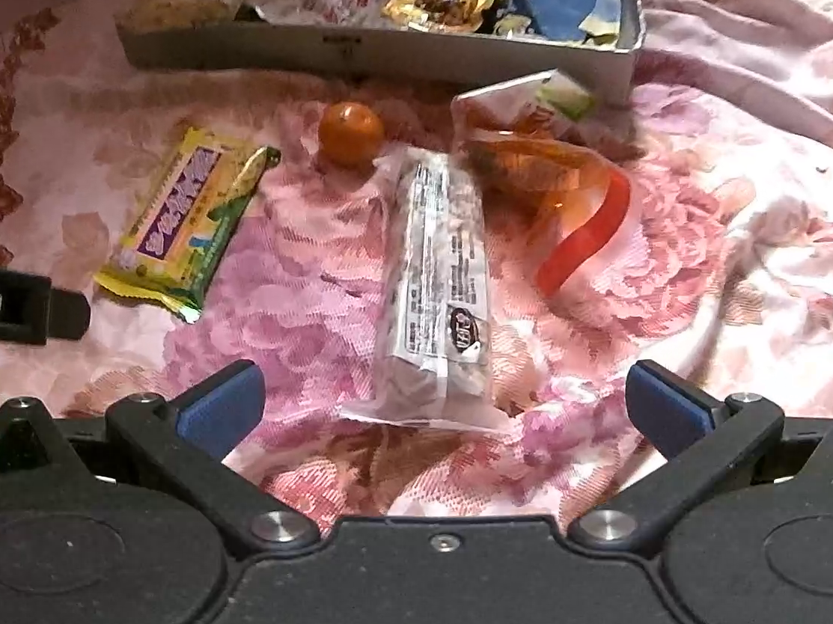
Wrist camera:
In a mirrored copy of this image, which would be further right, the orange-red packet @ (x=551, y=186) or the yellow snack bar?
the yellow snack bar

Sweeping the yellow snack bar farther from the orange-red packet @ (x=551, y=186): fingers go on which side of the yellow snack bar, right or left, in the camera view?
right

